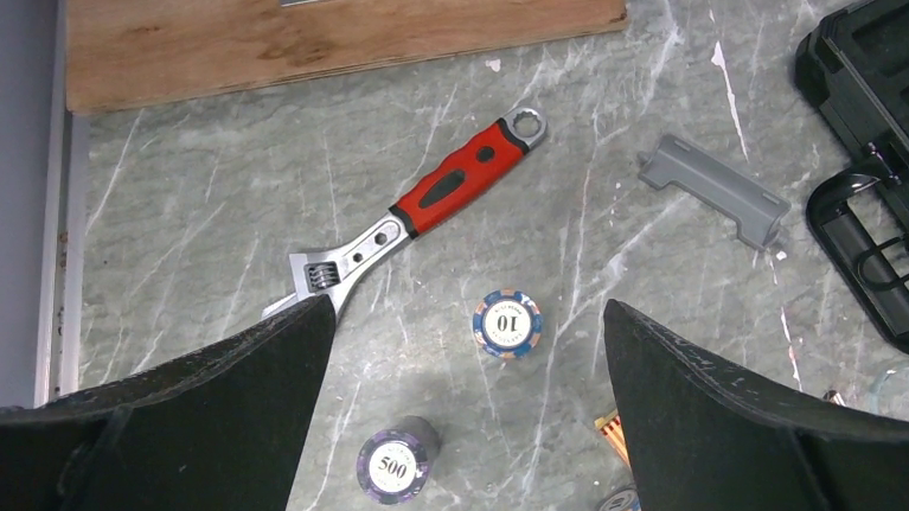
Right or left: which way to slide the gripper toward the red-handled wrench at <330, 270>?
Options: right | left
left
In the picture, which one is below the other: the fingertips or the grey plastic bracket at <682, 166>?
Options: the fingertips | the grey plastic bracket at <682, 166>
the fingertips
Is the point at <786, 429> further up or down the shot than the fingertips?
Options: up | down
down
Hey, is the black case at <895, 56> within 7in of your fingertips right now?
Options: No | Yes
No
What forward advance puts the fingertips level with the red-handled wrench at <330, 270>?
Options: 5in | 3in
5in
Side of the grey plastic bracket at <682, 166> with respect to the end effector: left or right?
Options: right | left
right
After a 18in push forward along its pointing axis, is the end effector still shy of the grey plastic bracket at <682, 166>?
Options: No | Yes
No
